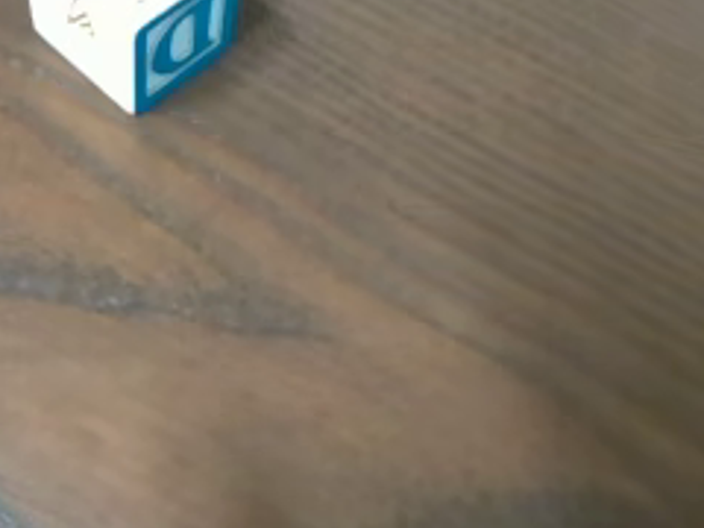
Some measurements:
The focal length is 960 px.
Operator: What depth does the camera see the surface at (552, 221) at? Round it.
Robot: 22 centimeters.
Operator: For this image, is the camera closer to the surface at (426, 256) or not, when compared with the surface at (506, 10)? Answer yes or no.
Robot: Yes.
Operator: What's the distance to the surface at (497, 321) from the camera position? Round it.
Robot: 20 centimeters.
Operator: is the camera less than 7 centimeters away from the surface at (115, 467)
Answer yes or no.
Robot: No.
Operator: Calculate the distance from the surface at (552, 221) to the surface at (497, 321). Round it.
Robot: 3 centimeters.
